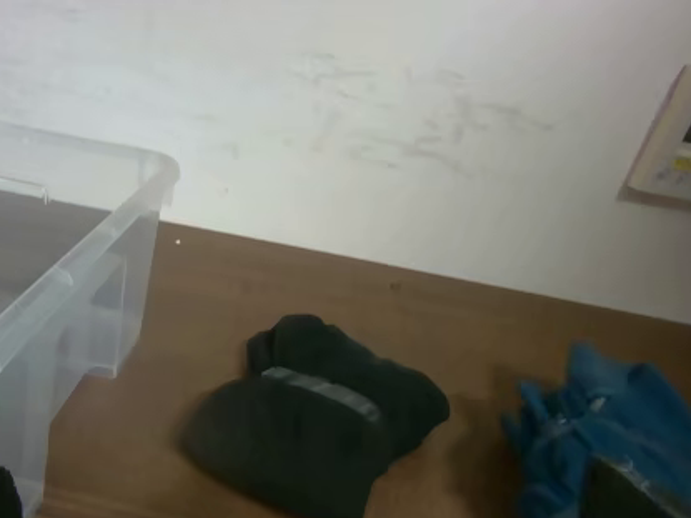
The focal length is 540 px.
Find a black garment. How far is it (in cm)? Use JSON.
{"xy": [287, 435], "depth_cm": 29.9}
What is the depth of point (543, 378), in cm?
48.1
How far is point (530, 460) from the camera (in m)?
0.32
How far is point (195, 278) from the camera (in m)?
0.53
